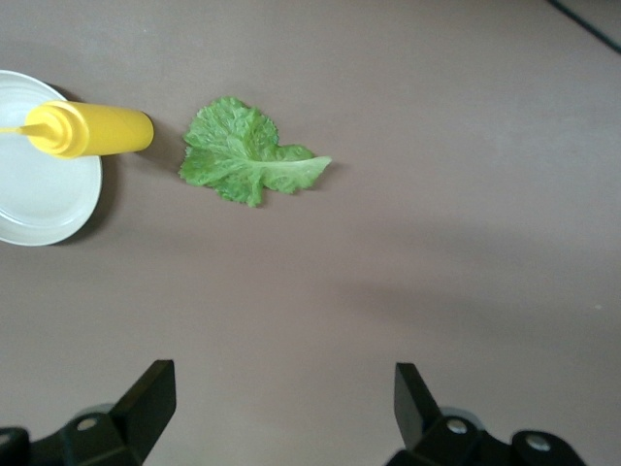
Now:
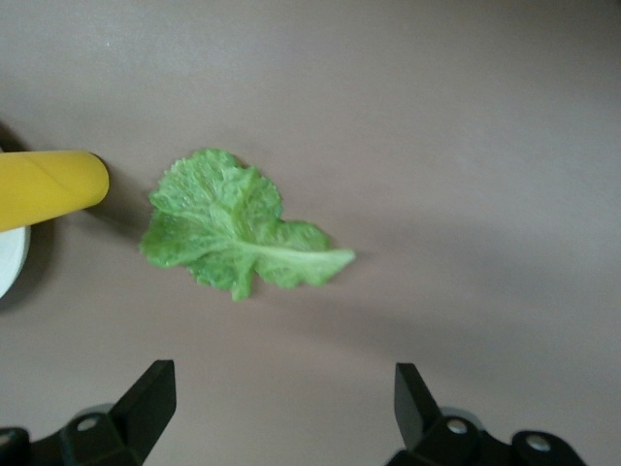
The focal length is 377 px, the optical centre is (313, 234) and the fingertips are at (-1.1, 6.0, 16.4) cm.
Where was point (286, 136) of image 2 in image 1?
[276, 83]
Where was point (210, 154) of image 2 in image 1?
[223, 101]
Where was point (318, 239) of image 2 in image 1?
[306, 154]
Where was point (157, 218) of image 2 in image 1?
[190, 153]
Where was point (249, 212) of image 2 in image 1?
[255, 141]
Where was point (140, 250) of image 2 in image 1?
[180, 176]
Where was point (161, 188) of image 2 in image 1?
[191, 129]
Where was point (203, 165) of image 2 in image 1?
[219, 110]
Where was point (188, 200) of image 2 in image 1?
[211, 136]
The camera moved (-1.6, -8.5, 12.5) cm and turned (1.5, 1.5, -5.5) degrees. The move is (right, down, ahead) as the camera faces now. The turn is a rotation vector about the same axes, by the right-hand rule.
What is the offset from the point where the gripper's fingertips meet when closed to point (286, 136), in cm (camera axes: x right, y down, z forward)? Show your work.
In image 1: (276, 83)
Lens distortion: small
Corrected for the turn = (276, 83) rotated by (-1.5, -1.5, 5.5) degrees = (281, 91)
Disparity in y = 91 − 136 = -45 px
Pixels from centre = 91 − 234 = -143 px
Depth = (focal length × move down − pixels from centre × move ahead) / disparity = (377 × (-8.5) − (-143) × 12.5) / (-45) = (-3204.5 − (-1787.5)) / (-45) = -1417 / (-45) = 31.5 cm
Right of the camera = (x − centre x) × depth / focal length = (286 − 313) × 31.5 / 377 = -2.3 cm
Down from the camera = (y − centre y) × depth / focal length = (136 − 234) × 31.5 / 377 = -8.2 cm
From the fingertips = (right, down, depth) − fingertips = (-2.3, -8.2, 31.5) − (-1.1, 6.0, 16.4) = (-1.2, -14.2, 15.1) cm
Between the fingers? no
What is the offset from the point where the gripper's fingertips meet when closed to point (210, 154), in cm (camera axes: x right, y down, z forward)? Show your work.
In image 1: (223, 101)
Lens distortion: small
Corrected for the turn = (223, 101) rotated by (-1.5, -1.5, 5.5) degrees = (226, 103)
Disparity in y = 103 − 154 = -51 px
Pixels from centre = 103 − 234 = -131 px
Depth = (focal length × move down − pixels from centre × move ahead) / disparity = (377 × (-8.5) − (-131) × 12.5) / (-51) = (-3204.5 − (-1637.5)) / (-51) = -1567 / (-51) = 30.7 cm
Right of the camera = (x − centre x) × depth / focal length = (210 − 313) × 30.7 / 377 = -8.4 cm
Down from the camera = (y − centre y) × depth / focal length = (154 − 234) × 30.7 / 377 = -6.5 cm
From the fingertips = (right, down, depth) − fingertips = (-8.4, -6.5, 30.7) − (-1.1, 6.0, 16.4) = (-7.3, -12.5, 14.3) cm
Between the fingers? no
